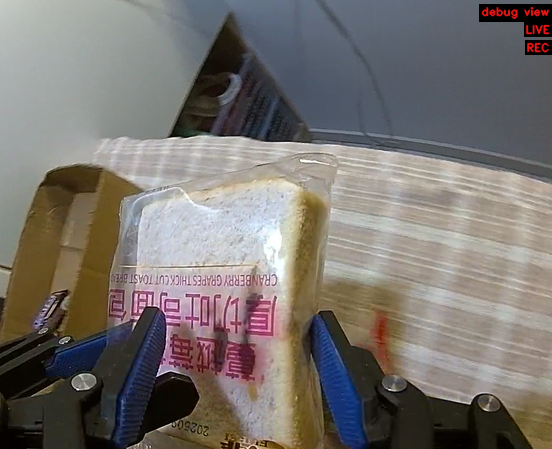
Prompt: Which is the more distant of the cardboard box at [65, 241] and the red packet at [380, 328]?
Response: The cardboard box

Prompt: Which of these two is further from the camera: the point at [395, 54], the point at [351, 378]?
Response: The point at [395, 54]

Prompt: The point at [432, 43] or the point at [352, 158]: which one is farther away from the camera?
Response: The point at [432, 43]

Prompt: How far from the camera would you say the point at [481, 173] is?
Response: 19.5cm

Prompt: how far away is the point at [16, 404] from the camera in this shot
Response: 5.6cm

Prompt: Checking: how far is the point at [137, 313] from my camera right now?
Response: 12.6cm

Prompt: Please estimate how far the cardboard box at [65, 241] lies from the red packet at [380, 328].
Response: 38.5cm

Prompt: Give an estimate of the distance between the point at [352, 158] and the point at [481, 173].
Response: 9.5cm

